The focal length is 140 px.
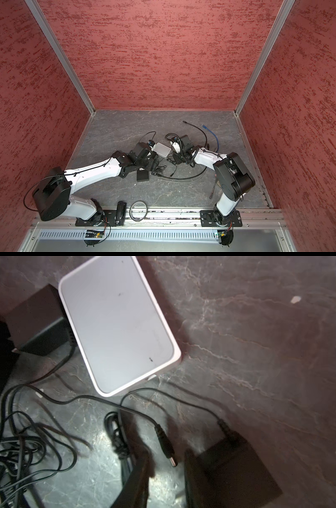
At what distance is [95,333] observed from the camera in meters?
0.11

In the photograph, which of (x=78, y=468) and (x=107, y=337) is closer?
(x=107, y=337)

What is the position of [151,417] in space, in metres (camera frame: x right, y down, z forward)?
(-0.015, 0.029, 0.123)

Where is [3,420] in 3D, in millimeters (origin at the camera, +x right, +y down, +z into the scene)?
(-154, 33, 129)

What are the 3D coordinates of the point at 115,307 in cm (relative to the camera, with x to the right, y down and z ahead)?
(-4.1, -5.4, 10.8)

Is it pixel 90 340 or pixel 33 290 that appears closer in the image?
pixel 90 340

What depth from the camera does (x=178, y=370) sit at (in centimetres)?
12.3

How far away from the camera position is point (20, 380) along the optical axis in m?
0.14

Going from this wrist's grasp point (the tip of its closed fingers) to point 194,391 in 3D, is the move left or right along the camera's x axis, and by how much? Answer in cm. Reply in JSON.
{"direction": "right", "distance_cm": 2.6}

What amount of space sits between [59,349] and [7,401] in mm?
74

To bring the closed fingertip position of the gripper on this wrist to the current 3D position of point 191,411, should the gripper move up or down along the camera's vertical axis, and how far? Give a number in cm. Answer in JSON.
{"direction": "up", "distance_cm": 2.5}

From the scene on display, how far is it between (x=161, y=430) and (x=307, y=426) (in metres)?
0.11

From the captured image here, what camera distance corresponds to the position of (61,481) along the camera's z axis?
0.13 meters

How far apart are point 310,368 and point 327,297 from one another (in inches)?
2.16

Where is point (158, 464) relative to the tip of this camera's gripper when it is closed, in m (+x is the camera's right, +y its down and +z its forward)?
(-0.005, 0.017, 0.025)

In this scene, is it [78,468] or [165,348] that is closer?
[165,348]

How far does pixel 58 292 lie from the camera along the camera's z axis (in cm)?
11.6

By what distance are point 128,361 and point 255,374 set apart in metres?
0.10

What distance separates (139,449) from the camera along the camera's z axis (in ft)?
0.40

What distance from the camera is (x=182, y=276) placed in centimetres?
12.6

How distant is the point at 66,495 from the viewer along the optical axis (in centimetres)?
12.9

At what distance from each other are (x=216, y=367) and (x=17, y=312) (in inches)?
6.77

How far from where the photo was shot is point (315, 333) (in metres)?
0.11

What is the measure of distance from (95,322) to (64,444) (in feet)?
0.35

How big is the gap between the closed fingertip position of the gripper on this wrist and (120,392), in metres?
0.05
